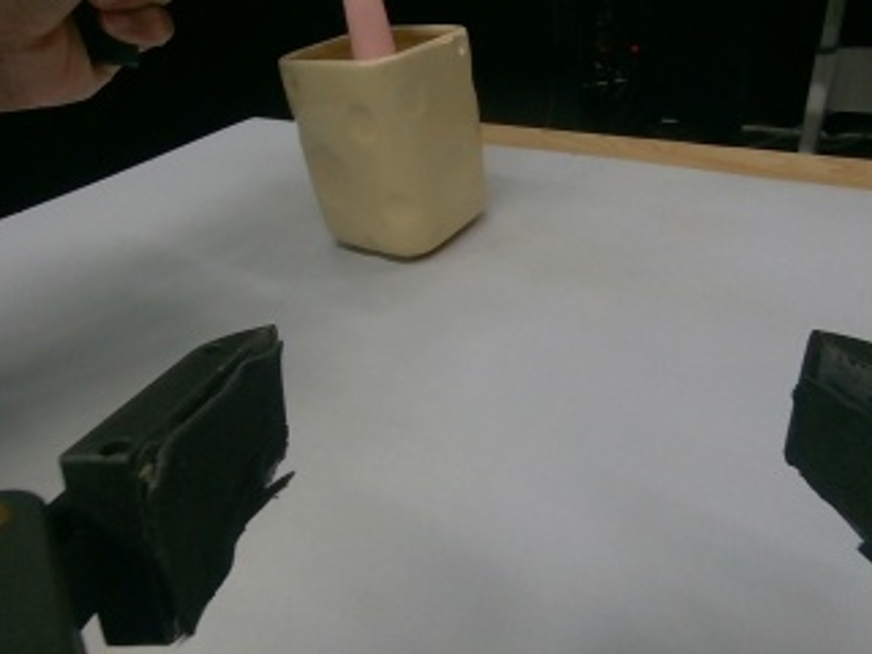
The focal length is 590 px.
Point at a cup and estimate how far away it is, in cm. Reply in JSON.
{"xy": [385, 115], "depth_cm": 28.9}
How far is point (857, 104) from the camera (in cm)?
143.7
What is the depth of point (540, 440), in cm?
22.2
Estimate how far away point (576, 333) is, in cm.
27.0
